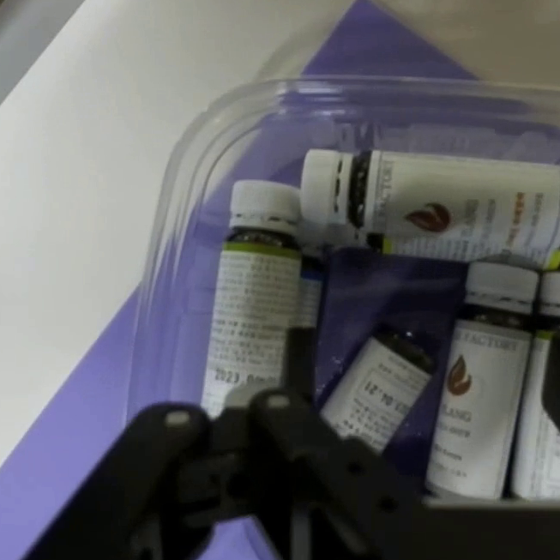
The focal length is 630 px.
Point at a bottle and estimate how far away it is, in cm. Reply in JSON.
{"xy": [490, 346], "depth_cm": 19.3}
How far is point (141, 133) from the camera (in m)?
0.237
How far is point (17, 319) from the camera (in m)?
0.238
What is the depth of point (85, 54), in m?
0.241
